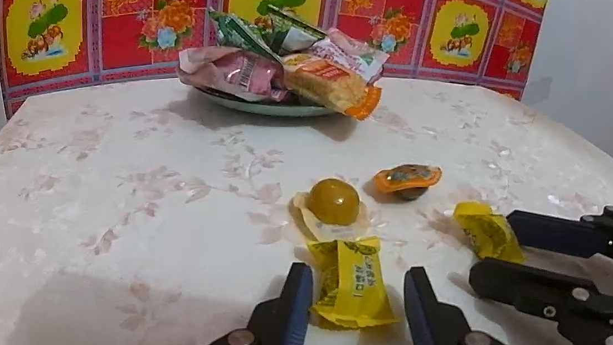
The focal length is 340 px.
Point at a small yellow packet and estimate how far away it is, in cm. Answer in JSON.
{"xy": [351, 300], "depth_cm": 11.4}
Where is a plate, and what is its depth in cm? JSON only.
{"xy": [258, 108], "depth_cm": 24.0}
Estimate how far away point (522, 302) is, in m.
0.116
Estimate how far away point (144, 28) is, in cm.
30.8
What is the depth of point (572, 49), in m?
0.627
